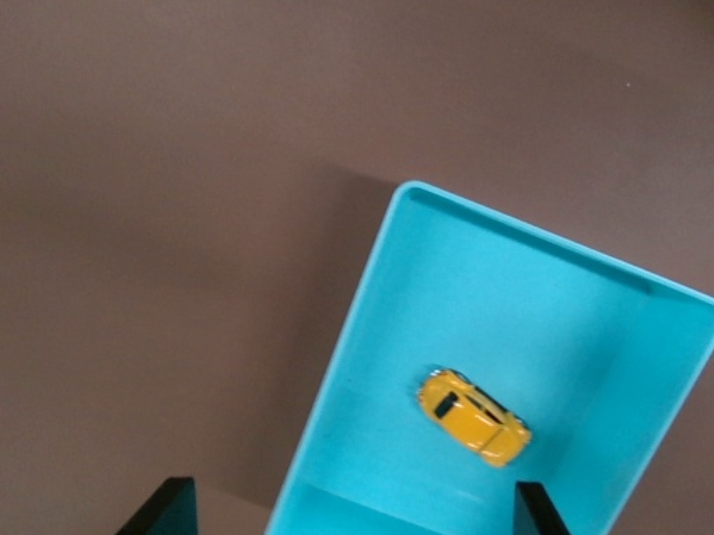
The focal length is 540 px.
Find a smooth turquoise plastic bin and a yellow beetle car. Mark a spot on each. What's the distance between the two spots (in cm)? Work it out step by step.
Smooth turquoise plastic bin: at (592, 346), depth ≈ 46.8 cm
Yellow beetle car: at (468, 413), depth ≈ 45.9 cm
Offset across the image ≈ 12.3 cm
Depth offset = 46.8 − 45.9 = 0.9 cm
Straight-line distance = √(offset across the image² + depth offset²) = √(12.3² + 0.9²) = 12.3 cm
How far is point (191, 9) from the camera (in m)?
0.42
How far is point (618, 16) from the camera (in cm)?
40.7
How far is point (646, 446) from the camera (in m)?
0.38
